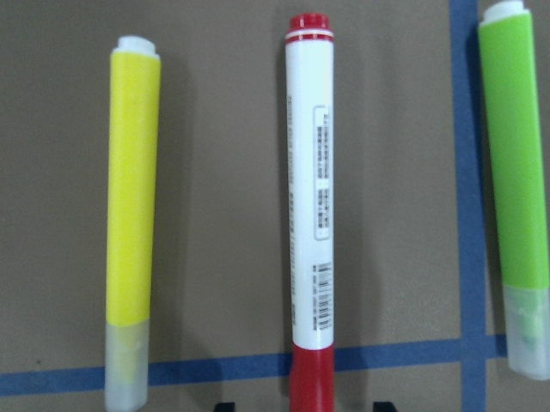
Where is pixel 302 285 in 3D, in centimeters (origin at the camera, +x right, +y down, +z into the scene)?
(1.0, 2.7, 13.7)

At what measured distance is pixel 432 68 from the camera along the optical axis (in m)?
0.14

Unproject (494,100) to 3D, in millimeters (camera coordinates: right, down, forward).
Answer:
(73, -36, 133)

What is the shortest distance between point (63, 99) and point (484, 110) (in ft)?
0.49

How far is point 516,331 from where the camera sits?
14.6cm

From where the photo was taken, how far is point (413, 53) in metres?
0.14

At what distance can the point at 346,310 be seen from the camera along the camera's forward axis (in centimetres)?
15.4

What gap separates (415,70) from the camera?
14.0 cm

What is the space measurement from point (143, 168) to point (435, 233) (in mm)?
107

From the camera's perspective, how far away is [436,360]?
6.19 inches

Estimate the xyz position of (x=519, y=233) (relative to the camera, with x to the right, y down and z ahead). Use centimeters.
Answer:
(8.4, 0.9, 13.7)

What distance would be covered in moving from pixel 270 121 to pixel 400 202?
0.06m

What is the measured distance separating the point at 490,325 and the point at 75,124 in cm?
17.3

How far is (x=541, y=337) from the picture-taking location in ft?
0.46

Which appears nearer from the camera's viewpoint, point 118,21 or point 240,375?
point 118,21

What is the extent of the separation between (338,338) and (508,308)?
0.209 feet

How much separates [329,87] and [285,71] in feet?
0.06

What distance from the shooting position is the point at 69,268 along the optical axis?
0.15 meters

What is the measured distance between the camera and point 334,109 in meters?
0.14
